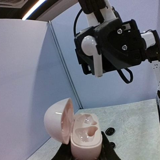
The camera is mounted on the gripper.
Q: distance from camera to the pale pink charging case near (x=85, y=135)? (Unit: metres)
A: 0.069 m or so.
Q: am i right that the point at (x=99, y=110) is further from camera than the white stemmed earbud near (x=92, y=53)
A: yes
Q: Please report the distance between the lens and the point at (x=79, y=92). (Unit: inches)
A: It's roughly 44.1 in from the lens.
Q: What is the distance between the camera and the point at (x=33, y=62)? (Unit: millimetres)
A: 808 mm or so.
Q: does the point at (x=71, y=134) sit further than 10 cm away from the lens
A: no
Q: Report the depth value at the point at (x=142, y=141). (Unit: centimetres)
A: 41.3 cm from the camera.
